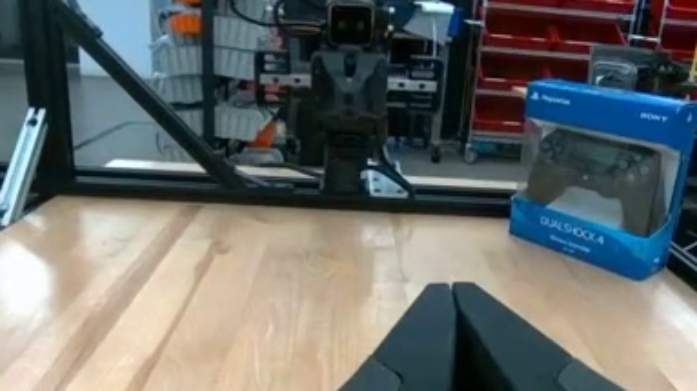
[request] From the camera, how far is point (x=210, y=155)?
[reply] 724 millimeters
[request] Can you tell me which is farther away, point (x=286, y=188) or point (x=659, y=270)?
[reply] point (x=286, y=188)
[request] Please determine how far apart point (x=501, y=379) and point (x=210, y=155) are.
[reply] 684 millimeters
